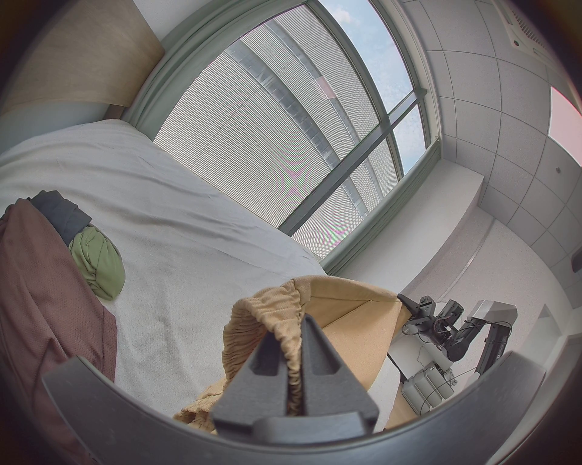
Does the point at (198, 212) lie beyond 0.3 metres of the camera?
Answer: Yes.
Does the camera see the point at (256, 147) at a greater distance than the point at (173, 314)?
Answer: Yes.
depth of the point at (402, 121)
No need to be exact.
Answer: Approx. 1.4 metres.
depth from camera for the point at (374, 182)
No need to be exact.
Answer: Approx. 1.7 metres.
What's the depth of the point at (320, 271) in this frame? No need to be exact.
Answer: Approx. 1.4 metres.
